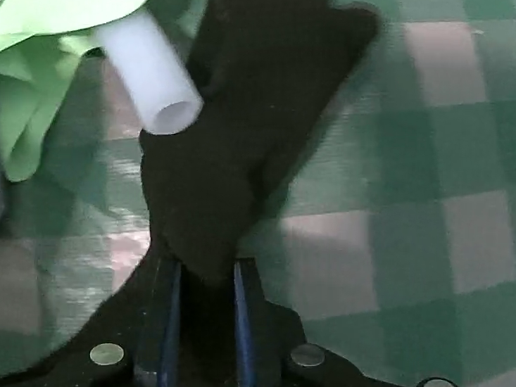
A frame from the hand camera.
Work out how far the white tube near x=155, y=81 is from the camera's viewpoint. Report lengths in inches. The z-distance from the camera to the white tube near x=155, y=81 is 5.3 inches.
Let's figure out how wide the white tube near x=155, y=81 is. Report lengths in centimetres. The real width of the white tube near x=155, y=81 is roughly 2.0 centimetres.
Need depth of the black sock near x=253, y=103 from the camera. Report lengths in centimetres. The camera is separated from the black sock near x=253, y=103 by 13.9 centimetres.
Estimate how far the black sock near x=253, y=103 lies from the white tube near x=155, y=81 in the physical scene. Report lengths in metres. The straight-line distance between the white tube near x=155, y=81 and the black sock near x=253, y=103 is 0.032 metres.
